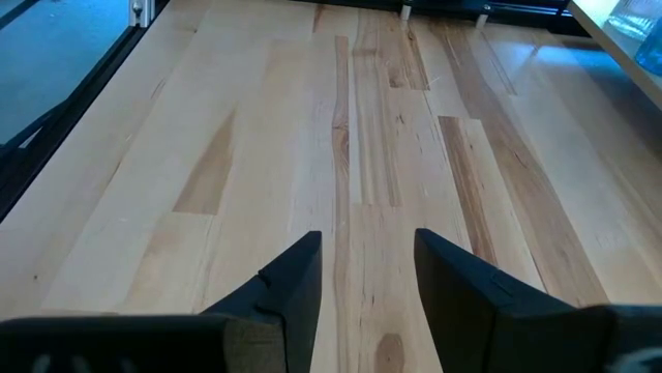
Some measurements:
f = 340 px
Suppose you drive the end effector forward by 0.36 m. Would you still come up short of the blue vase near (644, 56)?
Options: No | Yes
No
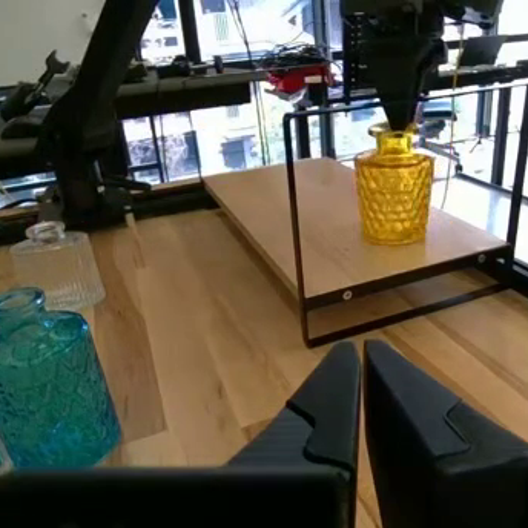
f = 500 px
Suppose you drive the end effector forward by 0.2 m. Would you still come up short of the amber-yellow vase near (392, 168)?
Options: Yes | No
Yes
